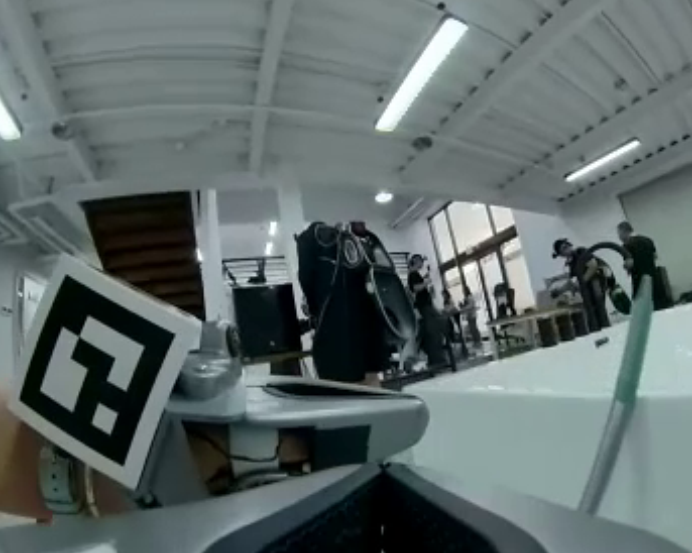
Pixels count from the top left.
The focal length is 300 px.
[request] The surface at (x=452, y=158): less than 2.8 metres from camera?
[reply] Nope.
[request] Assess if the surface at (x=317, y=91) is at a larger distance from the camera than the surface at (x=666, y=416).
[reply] Yep.
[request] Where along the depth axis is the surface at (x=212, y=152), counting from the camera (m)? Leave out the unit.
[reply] 3.06
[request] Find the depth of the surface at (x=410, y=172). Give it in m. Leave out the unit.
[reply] 3.90
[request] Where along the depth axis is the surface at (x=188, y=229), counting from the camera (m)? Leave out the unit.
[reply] 3.71
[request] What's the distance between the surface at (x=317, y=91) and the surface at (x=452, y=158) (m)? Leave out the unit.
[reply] 1.98
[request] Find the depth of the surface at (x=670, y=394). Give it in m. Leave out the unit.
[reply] 0.15
